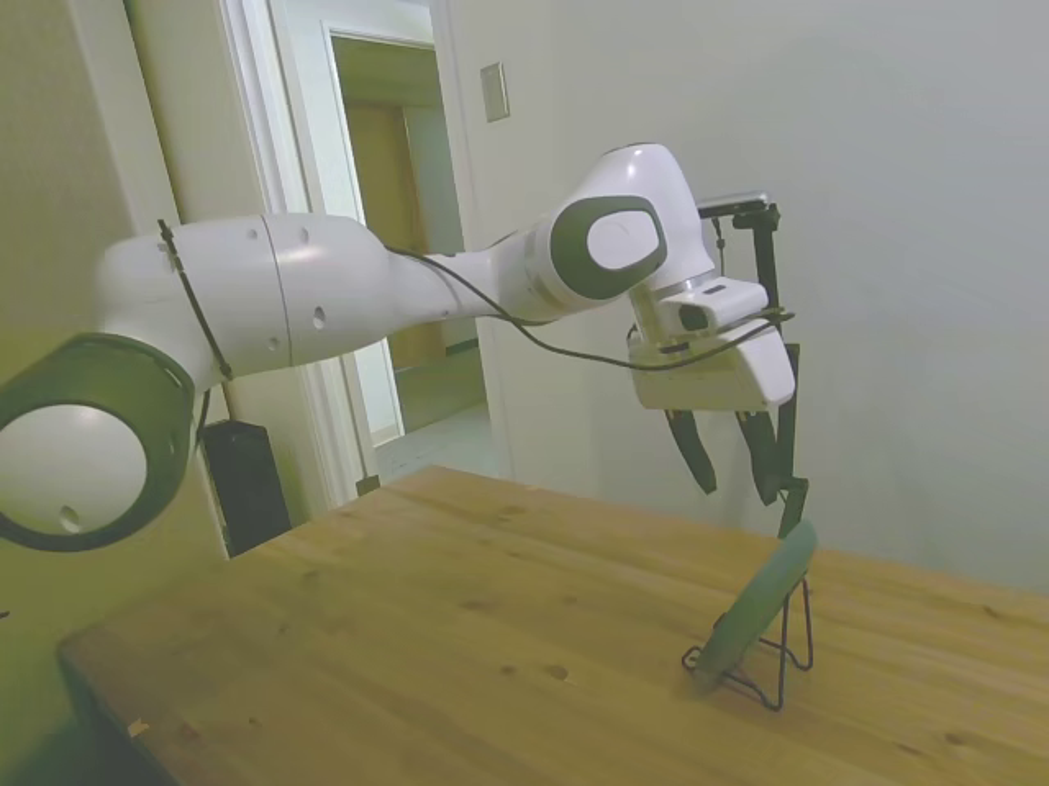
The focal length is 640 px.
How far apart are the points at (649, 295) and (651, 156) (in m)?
0.121
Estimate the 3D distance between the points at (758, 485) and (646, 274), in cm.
22.2
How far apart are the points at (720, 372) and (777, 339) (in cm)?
5.7
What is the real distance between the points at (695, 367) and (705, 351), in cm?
2.9
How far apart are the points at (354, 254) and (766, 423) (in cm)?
38.2
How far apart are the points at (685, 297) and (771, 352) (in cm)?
8.8
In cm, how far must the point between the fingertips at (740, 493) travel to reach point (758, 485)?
4.9
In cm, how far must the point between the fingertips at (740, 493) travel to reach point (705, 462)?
5.0
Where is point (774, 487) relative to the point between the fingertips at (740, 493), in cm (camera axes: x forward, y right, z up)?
-4.6, 1.7, 1.3
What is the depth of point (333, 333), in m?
0.443
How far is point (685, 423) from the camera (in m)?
0.669
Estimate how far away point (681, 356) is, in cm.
62.1
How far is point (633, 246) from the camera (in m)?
0.534
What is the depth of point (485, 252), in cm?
62.6
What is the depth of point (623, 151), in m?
0.569
